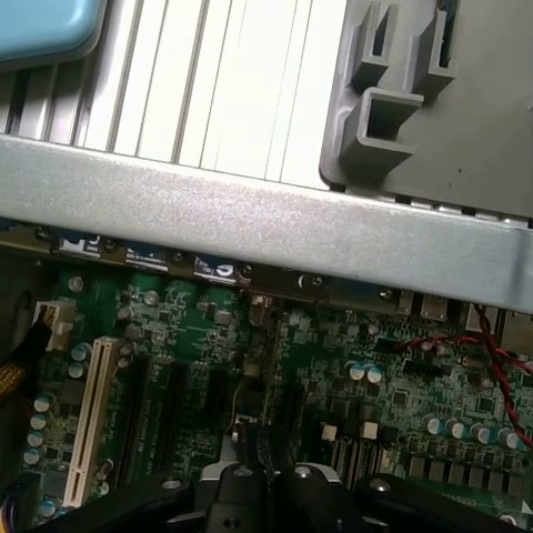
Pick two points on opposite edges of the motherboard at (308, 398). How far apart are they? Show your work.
Real size ≈ 24.9 cm
Opposite edges: (39, 394), (502, 401)
Size in the image = √((502 − 39)² + (401 − 394)²) = 463 px
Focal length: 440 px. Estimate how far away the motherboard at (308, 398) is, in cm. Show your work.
Depth = focal length × real size / size in the image = 440 × 24.9 / 463 = 23.7 cm
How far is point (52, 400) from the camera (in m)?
0.23
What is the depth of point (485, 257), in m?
0.09
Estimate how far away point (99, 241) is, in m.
0.13
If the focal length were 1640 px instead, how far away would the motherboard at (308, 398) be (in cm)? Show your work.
Depth = focal length × real size / size in the image = 1640 × 24.9 / 463 = 88.2 cm
